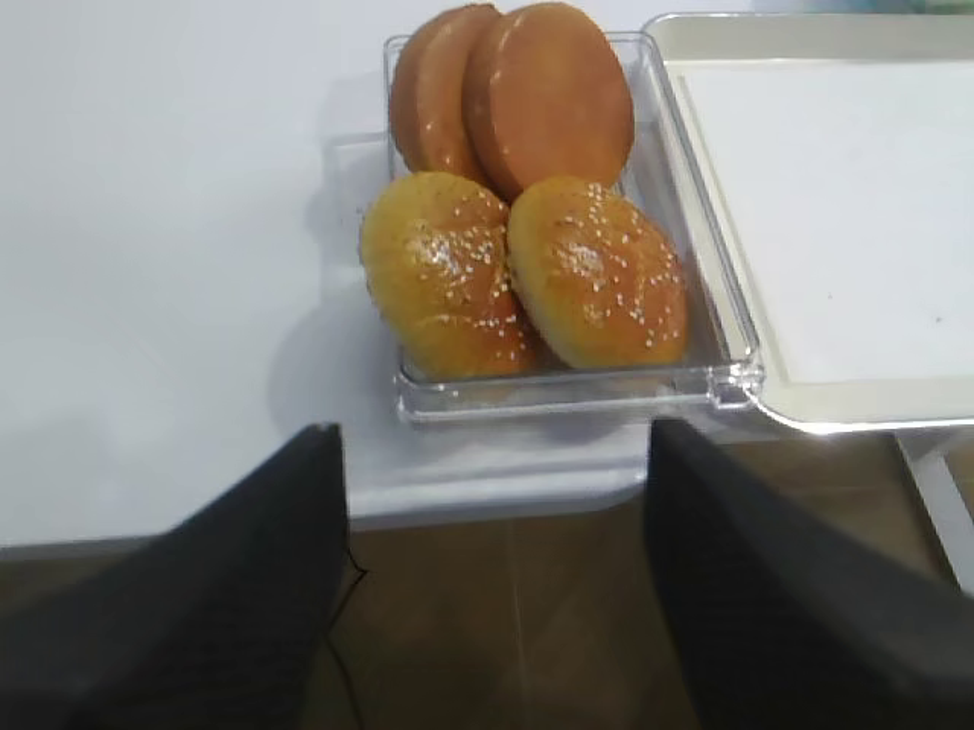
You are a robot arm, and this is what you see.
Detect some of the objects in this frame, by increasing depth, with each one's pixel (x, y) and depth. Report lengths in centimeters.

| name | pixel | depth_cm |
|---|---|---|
| brown bread bun | [434, 254] | 26.5 |
| clear plastic tray | [719, 367] | 27.2 |
| brown bread bun | [603, 286] | 27.4 |
| brown bread bun | [426, 125] | 31.2 |
| brown bread bun | [547, 93] | 33.1 |
| white cutting board | [842, 192] | 38.9 |

